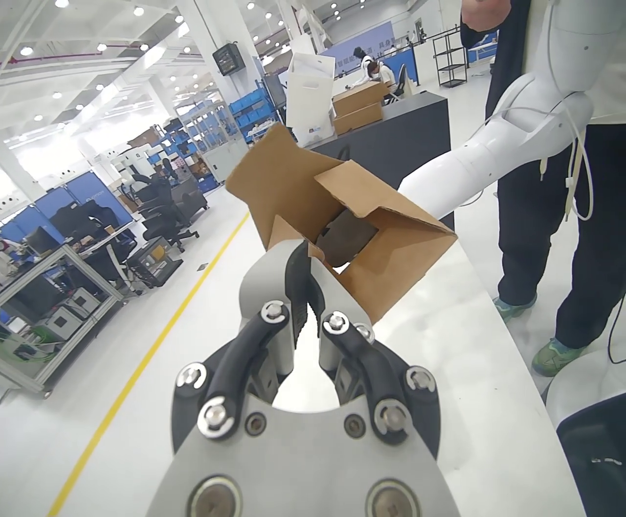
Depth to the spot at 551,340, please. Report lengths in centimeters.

around 83.6 centimeters

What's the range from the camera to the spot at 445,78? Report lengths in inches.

around 207.2 inches

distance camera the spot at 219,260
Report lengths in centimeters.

around 265.1 centimeters

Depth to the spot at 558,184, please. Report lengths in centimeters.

around 58.5 centimeters

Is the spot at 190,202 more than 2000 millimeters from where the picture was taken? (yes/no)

yes

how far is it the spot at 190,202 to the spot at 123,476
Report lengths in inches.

around 157.7 inches

